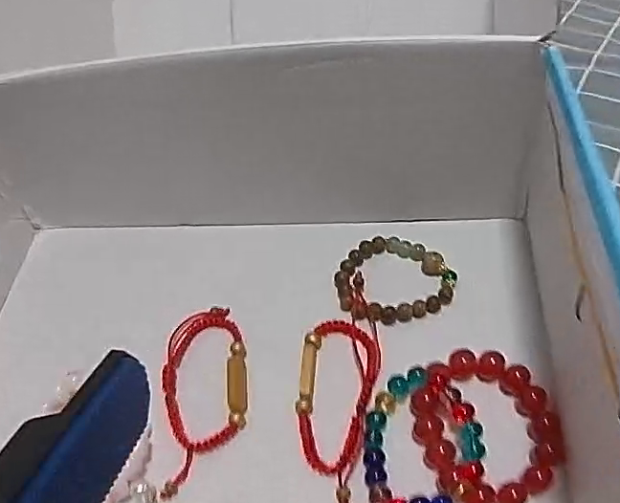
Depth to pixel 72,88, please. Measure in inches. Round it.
Somewhere near 12in.
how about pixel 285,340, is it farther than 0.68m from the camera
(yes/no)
No.
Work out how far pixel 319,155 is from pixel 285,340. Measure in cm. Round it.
Estimated: 10cm.
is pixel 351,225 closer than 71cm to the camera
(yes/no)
Yes.
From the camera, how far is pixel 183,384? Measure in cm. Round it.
The camera is 29cm from pixel 183,384.
